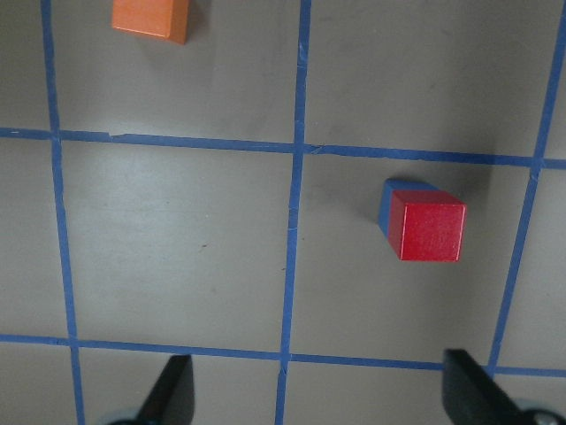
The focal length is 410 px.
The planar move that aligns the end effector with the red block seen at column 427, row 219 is 101 mm right and 34 mm up.
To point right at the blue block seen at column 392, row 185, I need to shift 90 mm right and 57 mm up.
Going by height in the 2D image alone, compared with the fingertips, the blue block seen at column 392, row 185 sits higher.
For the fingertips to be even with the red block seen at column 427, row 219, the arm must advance 173 mm.
